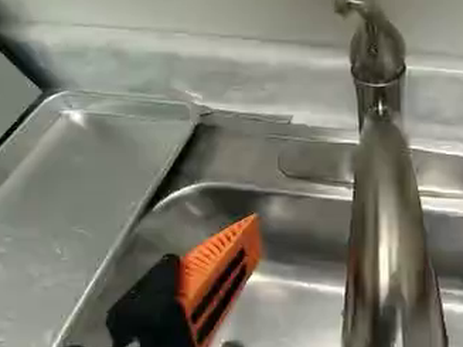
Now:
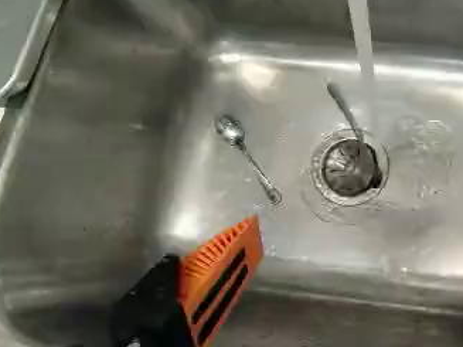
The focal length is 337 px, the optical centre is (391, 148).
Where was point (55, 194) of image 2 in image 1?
out of view
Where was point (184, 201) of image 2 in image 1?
out of view
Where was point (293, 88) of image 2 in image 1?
[307, 312]
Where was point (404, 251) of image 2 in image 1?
out of view
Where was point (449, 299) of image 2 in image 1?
out of view
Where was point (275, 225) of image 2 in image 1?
out of view
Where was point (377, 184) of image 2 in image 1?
out of view
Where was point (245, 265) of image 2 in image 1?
on the gripper
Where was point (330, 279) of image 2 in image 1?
out of view
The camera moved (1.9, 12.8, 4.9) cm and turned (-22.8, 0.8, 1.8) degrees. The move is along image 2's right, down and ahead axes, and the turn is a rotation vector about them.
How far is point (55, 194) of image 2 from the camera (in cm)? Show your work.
In image 1: out of view, so can't triangulate
Depth ≈ 32.8 cm
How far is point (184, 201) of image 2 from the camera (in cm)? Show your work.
In image 1: out of view, so can't triangulate
Depth ≈ 47.3 cm
